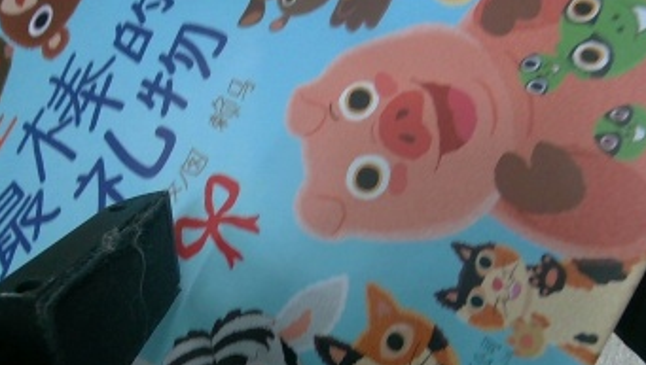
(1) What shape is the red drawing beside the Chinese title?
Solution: It is shaped like a ribbon tied in a bow with two loops and trailing ends.
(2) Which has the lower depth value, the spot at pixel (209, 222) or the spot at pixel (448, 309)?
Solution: the spot at pixel (448, 309)
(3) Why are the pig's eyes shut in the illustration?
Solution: The pig's eyes are not shut; they are wide open.
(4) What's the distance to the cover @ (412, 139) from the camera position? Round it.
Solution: 0.08 m
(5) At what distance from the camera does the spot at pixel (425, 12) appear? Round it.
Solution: 0.08 m
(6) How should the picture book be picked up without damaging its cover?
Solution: Grip it gently by an edge.
